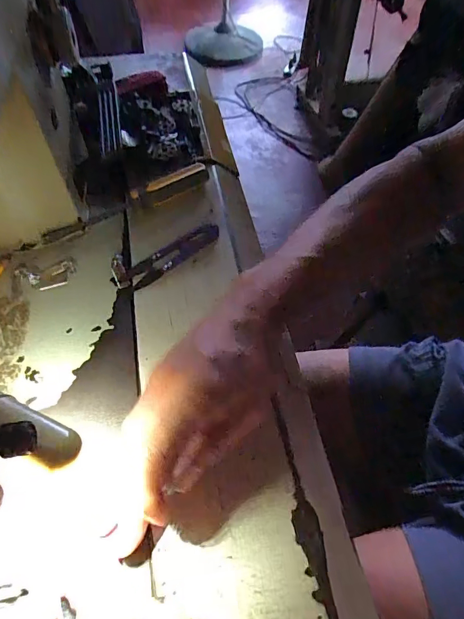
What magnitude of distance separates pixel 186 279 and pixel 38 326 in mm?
124

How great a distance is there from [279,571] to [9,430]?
0.562 feet

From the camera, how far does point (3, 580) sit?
0.746ft

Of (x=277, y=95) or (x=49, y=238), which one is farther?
(x=277, y=95)

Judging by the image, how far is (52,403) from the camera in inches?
11.42

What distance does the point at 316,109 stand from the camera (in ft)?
6.624

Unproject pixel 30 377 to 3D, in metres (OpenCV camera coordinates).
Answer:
(-0.148, 0.049, 0.303)

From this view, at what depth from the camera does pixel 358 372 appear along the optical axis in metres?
0.487

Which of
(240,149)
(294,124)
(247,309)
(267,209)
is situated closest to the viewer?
(247,309)

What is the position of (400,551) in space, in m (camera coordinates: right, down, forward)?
(0.158, 0.226, 0.387)

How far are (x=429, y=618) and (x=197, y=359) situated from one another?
31.0 centimetres

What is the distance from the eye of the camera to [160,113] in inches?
19.43

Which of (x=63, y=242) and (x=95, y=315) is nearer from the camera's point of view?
(x=95, y=315)

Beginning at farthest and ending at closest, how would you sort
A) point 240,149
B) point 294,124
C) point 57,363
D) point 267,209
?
point 294,124 > point 240,149 > point 267,209 > point 57,363

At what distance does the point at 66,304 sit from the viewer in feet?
1.126

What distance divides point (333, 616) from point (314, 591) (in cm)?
1.5

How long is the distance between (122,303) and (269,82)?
7.132 feet

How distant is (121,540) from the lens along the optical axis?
22.9 cm

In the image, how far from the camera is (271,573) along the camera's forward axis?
23.4cm

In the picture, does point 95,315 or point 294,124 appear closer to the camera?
point 95,315

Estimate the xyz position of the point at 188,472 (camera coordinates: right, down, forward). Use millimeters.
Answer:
(-25, 93, 234)

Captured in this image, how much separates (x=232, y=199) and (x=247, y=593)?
1.088ft

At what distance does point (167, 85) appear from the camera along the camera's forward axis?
0.533 m
